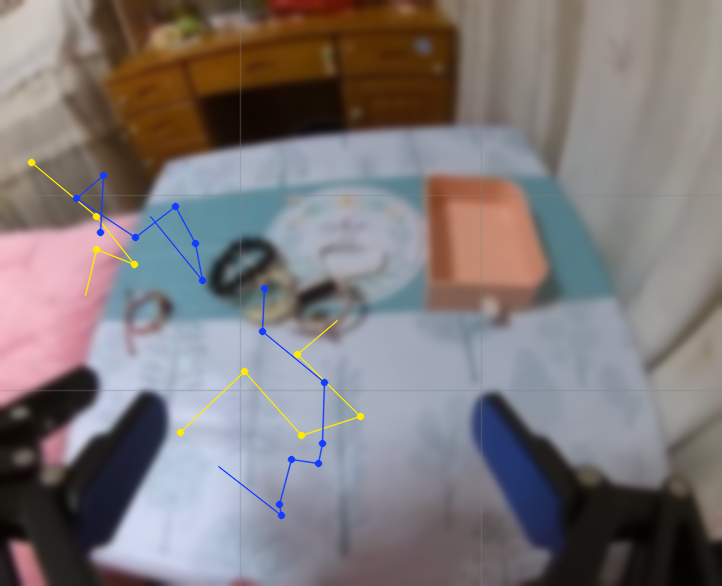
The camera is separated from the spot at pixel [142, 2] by 100 centimetres.
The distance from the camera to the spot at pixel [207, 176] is 57 centimetres.
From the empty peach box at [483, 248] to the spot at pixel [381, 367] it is 20 centimetres.
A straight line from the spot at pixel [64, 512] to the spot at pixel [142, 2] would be 176 centimetres long.
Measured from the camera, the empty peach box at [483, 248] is 44 centimetres away.
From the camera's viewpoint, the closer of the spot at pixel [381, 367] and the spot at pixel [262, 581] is the spot at pixel [262, 581].
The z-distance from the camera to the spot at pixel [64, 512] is 5 centimetres.
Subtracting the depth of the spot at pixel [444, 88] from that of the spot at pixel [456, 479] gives -73 centimetres.
